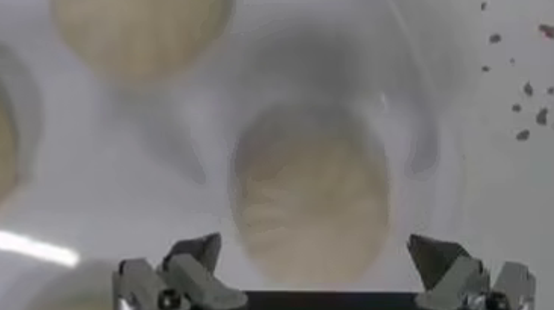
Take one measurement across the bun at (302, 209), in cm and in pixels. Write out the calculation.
Actual size: about 7.6 cm
Endpoints: (238, 209), (386, 209)
Size in pixels = 386 - 238 = 148 px
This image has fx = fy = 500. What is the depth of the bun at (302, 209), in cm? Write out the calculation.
Distance = focal length * actual size / size in pixels = 500 * 7.6 / 148 = 25.7 cm
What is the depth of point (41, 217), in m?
0.244
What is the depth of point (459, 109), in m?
0.303
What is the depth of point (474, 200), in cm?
30.1
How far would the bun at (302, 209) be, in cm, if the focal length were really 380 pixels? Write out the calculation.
Distance = focal length * actual size / size in pixels = 380 * 7.6 / 148 = 19.5 cm
